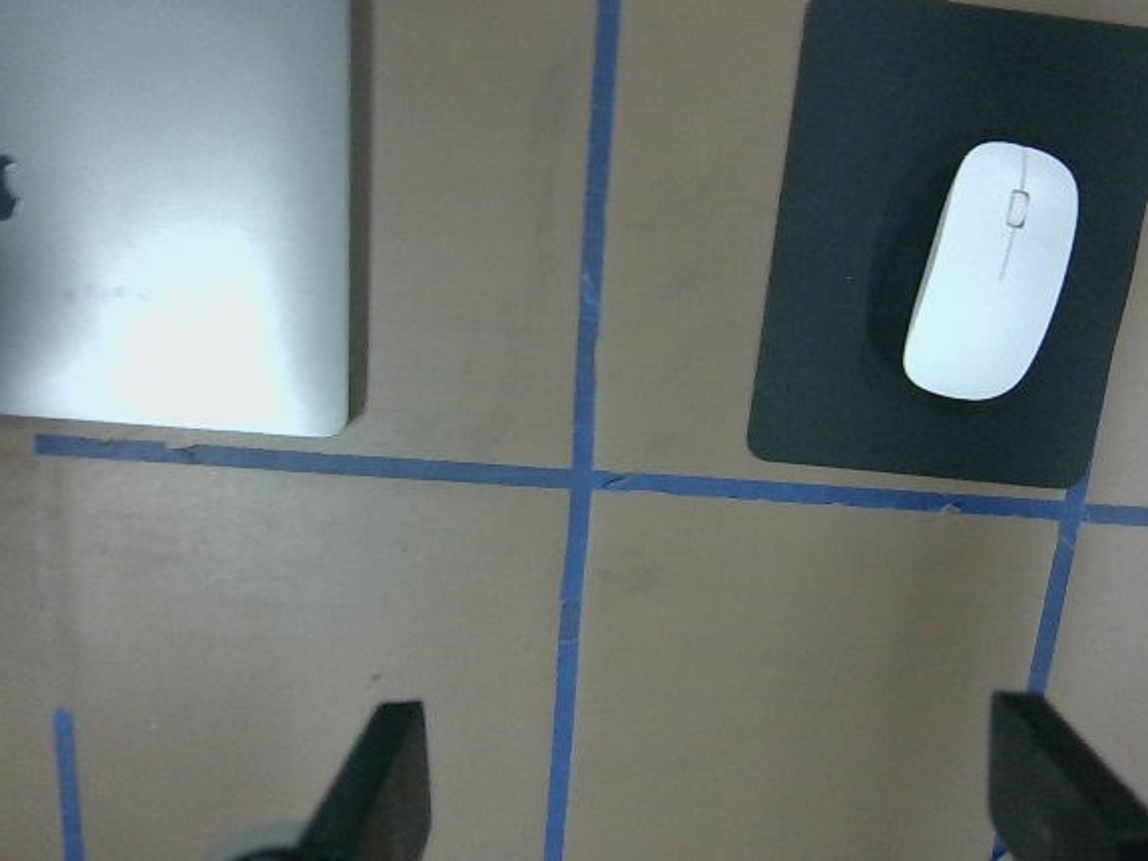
the mouse at 995,295 overall length - 4.4 inches
camera range to the mouse at 995,295 - 15.6 inches
width (the mouse at 995,295) - 2.4 inches
